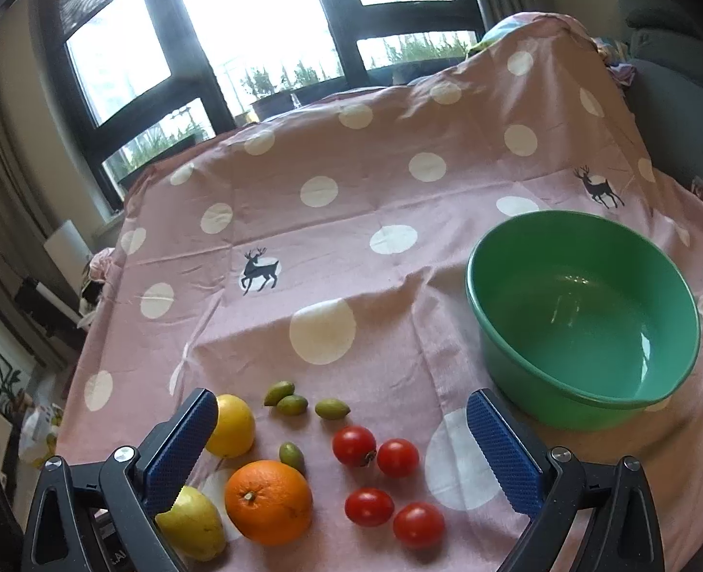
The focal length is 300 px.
* **measured depth of the spot at pixel [260, 57]:** 36.9 inches.
* **depth order the spot at pixel [351, 315] vs the spot at pixel [282, 280] - farther:** The spot at pixel [282, 280].
* **dist the spot at pixel [329, 82] to the spot at pixel [260, 57]:** 12.6 inches.
* **distance camera to the spot at pixel [329, 82]:** 40.8 inches.
* **proximity winner the spot at pixel [259, 139] vs the spot at pixel [320, 88]:** The spot at pixel [259, 139].
* **camera depth of the spot at pixel [388, 88]:** 21.5 inches.
